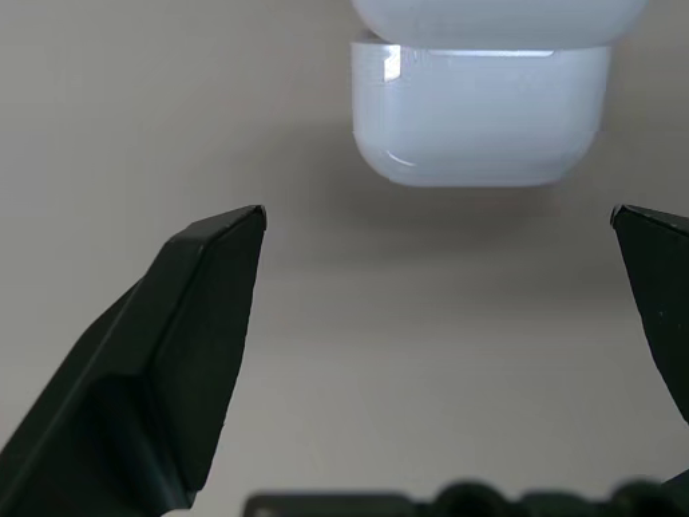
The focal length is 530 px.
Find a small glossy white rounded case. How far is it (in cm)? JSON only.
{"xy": [494, 15], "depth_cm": 8.1}
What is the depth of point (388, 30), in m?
0.09
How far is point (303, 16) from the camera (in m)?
0.10
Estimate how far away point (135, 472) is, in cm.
6.3
